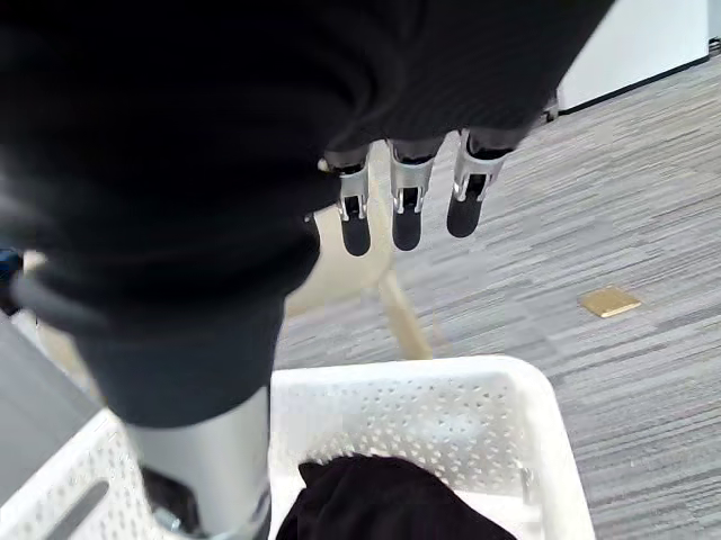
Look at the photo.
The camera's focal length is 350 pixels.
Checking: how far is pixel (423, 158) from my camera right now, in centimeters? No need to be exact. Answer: It's 15 centimeters away.
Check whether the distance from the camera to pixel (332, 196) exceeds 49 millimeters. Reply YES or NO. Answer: YES
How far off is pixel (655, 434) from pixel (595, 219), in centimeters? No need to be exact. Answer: That's roughly 62 centimeters.
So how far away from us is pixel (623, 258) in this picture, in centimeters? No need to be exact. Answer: It's roughly 85 centimeters from the lens.
